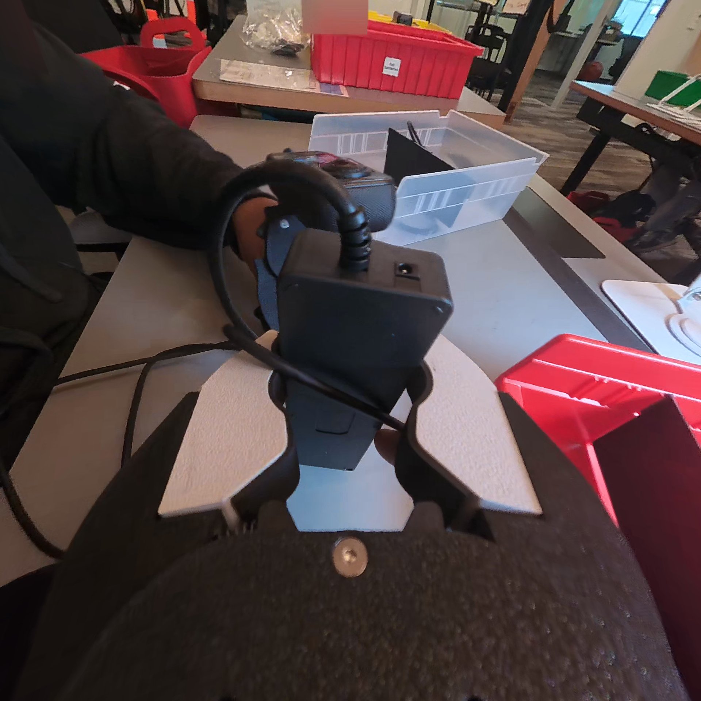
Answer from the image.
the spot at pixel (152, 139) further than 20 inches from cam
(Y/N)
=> N
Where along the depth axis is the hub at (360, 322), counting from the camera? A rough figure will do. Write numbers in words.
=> three inches
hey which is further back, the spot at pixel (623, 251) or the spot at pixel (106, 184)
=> the spot at pixel (623, 251)
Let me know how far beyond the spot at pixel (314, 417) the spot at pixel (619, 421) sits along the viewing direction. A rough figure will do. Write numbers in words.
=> four inches
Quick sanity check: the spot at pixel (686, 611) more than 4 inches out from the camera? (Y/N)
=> Y
